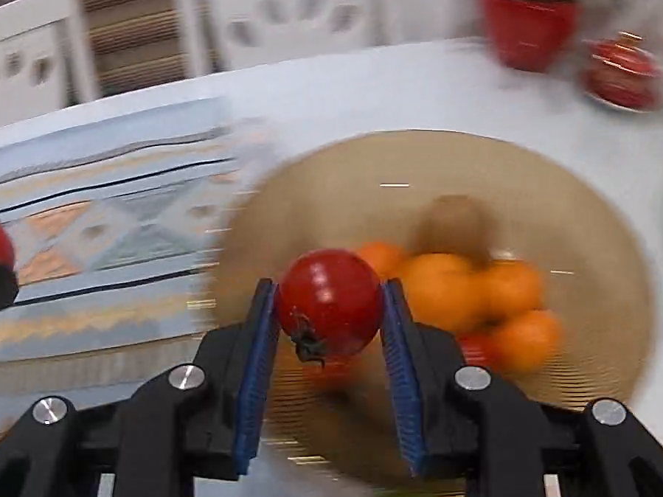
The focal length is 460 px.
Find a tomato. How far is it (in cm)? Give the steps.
Pixel: (327, 297)
Edge pixels: (320, 250), (337, 355)
Size in pixels = √((337 - 320)² + (355 - 250)²) = 106 px
Physical size ≈ 2.7 cm
Depth = focal length · physical size / size in pixels = 460 · 2.7 / 106 = 11.7 cm
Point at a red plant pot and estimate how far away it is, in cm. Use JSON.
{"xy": [529, 31], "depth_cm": 55.0}
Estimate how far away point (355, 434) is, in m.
0.223
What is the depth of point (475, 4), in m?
0.690
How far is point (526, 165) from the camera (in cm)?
32.4
